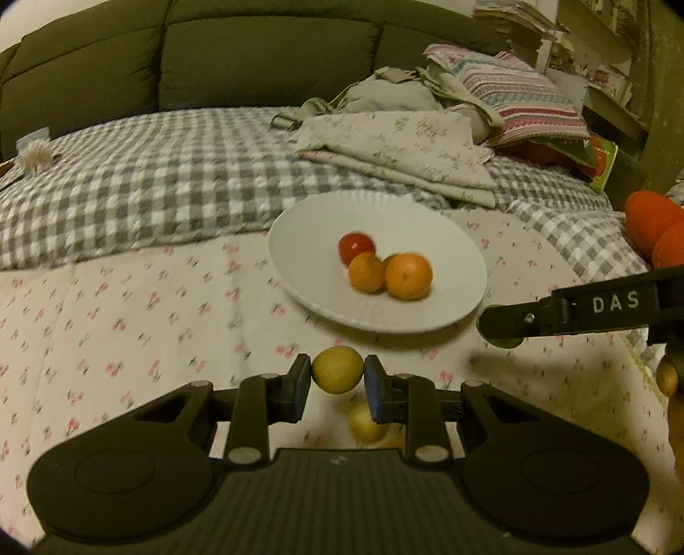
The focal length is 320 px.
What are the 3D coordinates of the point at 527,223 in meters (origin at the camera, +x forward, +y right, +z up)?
(0.396, 0.275, 0.092)

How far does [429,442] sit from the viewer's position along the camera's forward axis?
64 millimetres

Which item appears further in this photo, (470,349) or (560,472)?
(470,349)

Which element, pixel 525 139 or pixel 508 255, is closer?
pixel 508 255

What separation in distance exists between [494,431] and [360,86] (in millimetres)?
762

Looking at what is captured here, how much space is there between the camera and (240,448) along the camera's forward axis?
0.06 meters

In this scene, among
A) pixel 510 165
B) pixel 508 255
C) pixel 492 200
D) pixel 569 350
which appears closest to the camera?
pixel 569 350

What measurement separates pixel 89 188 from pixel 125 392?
265mm

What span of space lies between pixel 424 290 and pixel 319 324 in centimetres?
9.5

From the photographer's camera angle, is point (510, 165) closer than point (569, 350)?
No

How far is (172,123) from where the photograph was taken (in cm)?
53.3

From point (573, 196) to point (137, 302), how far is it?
76.7cm

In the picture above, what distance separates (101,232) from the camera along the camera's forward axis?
0.28 meters

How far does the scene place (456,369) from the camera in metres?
0.24

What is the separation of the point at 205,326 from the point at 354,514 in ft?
0.77

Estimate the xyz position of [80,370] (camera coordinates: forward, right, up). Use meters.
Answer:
(0.197, -0.218, -0.071)

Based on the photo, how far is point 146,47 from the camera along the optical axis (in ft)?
1.72

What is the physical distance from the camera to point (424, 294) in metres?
0.27

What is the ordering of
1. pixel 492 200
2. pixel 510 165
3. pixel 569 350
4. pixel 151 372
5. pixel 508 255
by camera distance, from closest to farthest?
1. pixel 151 372
2. pixel 569 350
3. pixel 508 255
4. pixel 492 200
5. pixel 510 165

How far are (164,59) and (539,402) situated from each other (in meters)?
0.99

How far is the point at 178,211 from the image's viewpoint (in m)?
0.32

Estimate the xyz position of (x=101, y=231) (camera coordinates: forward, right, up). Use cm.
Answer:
(28.5, -26.8, 6.3)

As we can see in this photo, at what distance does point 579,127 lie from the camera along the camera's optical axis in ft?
1.56
